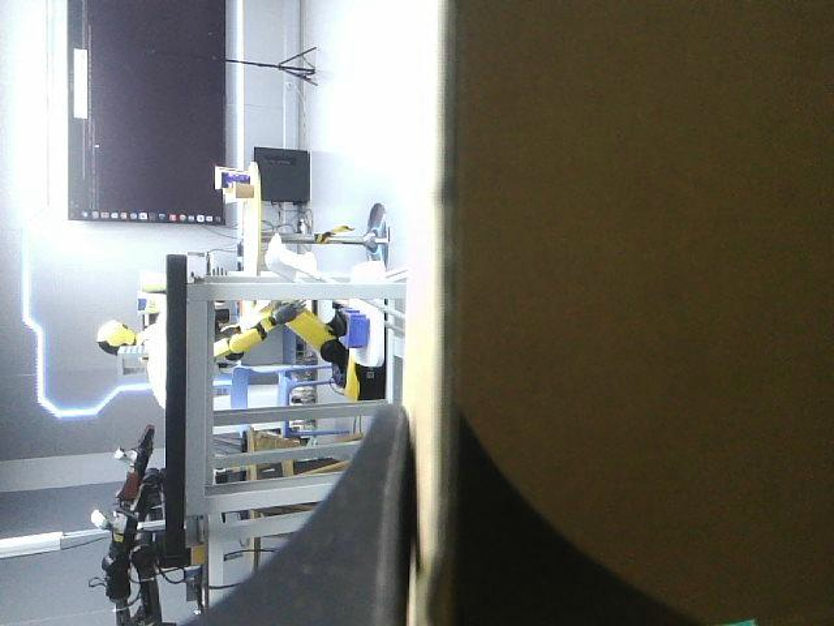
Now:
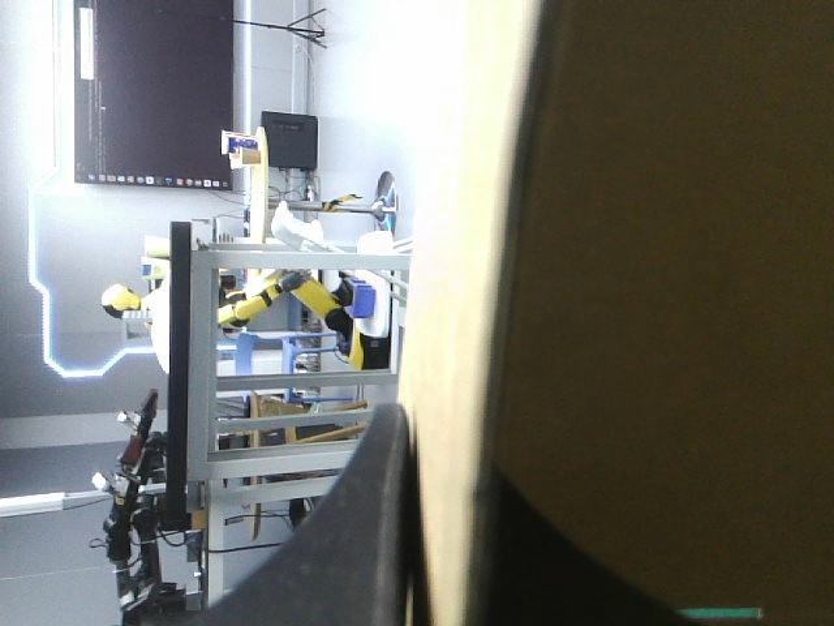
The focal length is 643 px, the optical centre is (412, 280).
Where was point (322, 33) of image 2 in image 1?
[313, 71]
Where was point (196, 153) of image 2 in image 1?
[189, 188]
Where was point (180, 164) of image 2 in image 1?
[173, 200]
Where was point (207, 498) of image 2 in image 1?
[206, 533]
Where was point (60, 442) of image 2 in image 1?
[54, 483]
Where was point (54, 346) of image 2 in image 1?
[48, 385]
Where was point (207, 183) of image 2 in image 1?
[200, 218]
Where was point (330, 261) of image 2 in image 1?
[324, 291]
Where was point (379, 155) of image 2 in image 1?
[370, 188]
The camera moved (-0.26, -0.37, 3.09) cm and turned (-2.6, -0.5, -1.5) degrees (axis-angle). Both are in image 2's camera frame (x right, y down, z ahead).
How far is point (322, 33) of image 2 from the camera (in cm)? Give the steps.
Same point in image 1: (313, 71)
Lens distortion: small
Corrected for the turn = (313, 71) rotated by (2.6, 0.5, 1.5) degrees = (323, 36)
Disparity in y = 36 − 33 = 3 px, too small to triangulate
Estimated depth ≈ 600.2 cm
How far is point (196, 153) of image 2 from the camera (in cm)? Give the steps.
Same point in image 1: (189, 188)
Lens distortion: small
Corrected for the turn = (189, 188) rotated by (2.6, 0.5, 1.5) degrees = (196, 153)
Disparity in x = 196 − 196 = 0 px, too small to triangulate
Estimated depth ≈ 613.0 cm
